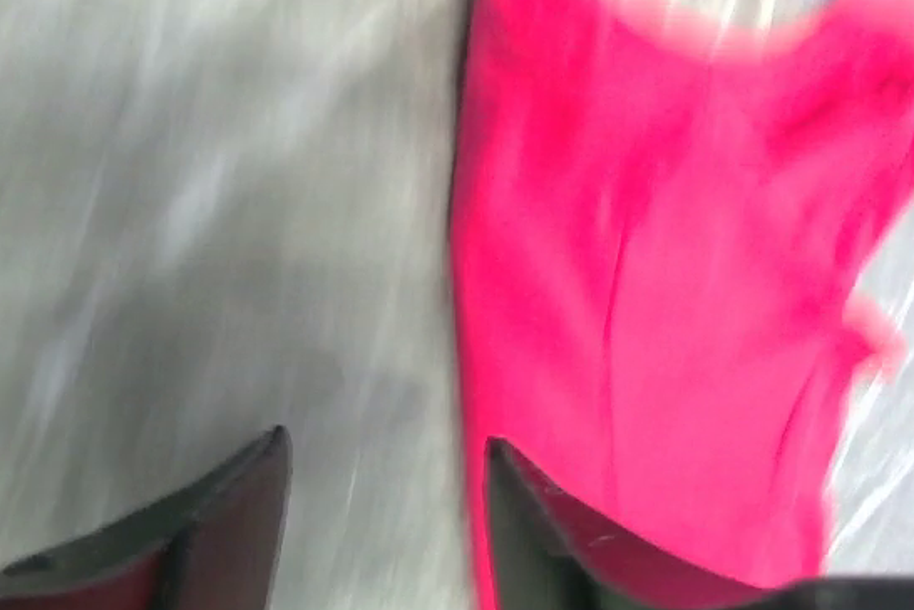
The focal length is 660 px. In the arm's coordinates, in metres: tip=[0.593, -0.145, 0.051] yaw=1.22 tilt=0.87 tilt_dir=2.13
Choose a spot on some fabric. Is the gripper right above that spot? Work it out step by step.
Fabric: pixel (665, 237)
Spot straight below the gripper: (329, 420)
Error right in the image ≈ 0.122 m
Error up in the image ≈ 0.046 m
Image right, in the arm's axes = (cos(yaw), sin(yaw)) = (cos(1.22), sin(1.22)) = (0.344, 0.939)
Image up, in the arm's axes = (-sin(yaw), cos(yaw)) = (-0.939, 0.344)
Move = error right × image right + error up × image up = 0.122 × (0.344, 0.939) + 0.046 × (-0.939, 0.344) = (-0.001, 0.130) m
New position = tip + move = (0.593, -0.145) + (-0.001, 0.130) = (0.592, -0.015) m
Distance to move = √((-0.001)² + 0.130²) = 0.130 m
Lined up (within 0.02 m)? 0.130 ≥ 0.02, so no
